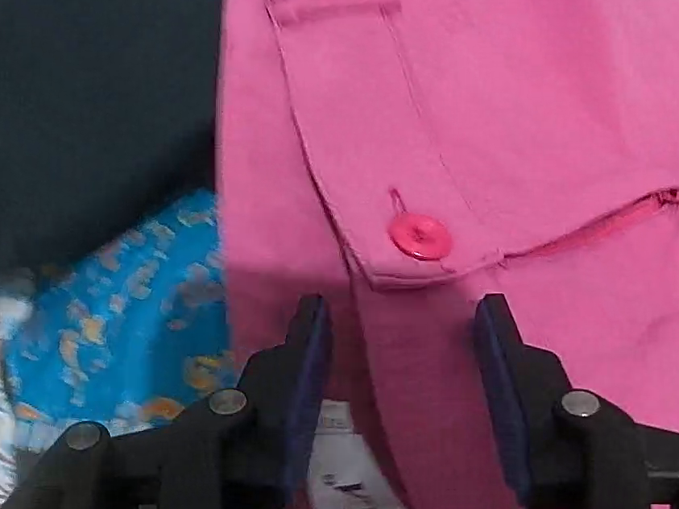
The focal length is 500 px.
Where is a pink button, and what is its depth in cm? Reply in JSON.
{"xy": [420, 236], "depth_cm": 13.6}
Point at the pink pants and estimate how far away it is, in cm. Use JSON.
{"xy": [520, 85], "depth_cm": 18.9}
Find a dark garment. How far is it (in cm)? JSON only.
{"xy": [79, 3], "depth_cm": 17.1}
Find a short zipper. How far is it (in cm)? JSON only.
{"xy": [602, 224], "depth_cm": 16.4}
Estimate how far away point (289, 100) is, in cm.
14.7
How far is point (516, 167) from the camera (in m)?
0.17
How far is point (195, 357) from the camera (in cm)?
13.1
